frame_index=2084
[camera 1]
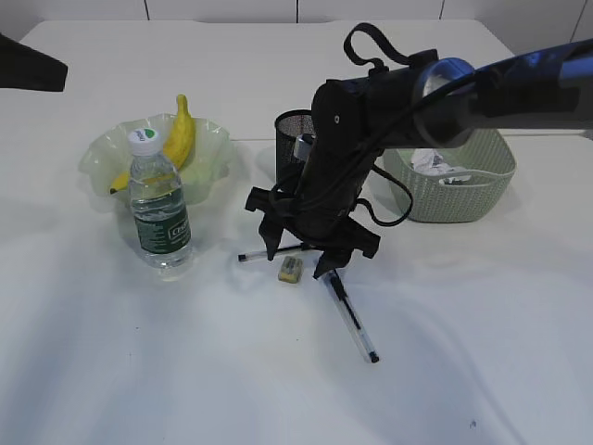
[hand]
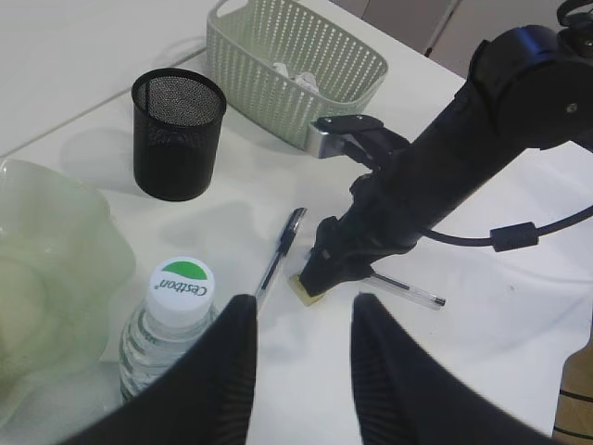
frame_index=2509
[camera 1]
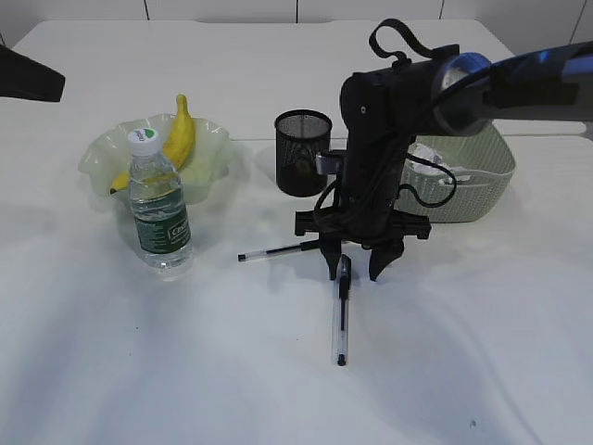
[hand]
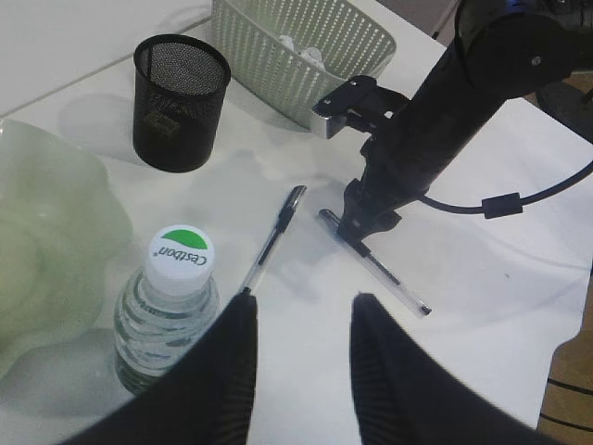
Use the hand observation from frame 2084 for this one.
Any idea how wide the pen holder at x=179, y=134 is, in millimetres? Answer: Approx. 78 mm.
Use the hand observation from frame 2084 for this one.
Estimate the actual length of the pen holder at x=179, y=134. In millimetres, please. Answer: Approx. 130 mm.
